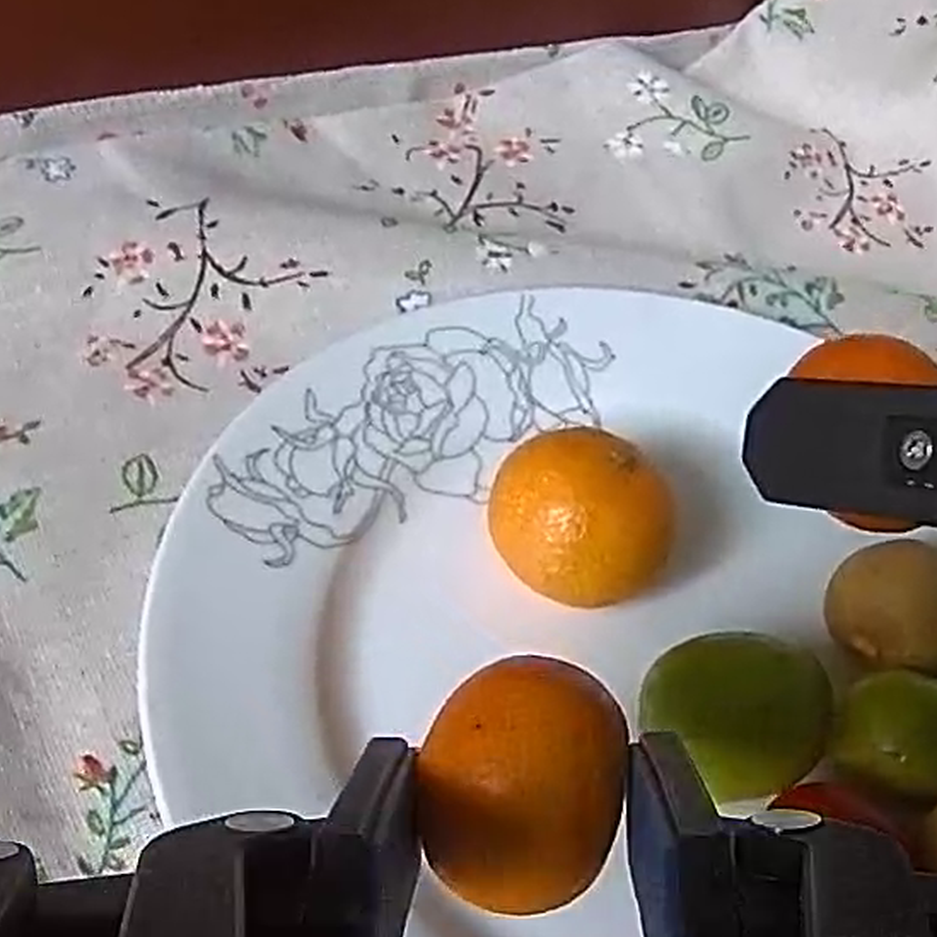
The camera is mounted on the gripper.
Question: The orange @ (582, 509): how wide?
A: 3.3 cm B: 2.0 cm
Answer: A

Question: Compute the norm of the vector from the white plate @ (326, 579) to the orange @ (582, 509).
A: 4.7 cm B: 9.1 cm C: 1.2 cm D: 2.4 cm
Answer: A

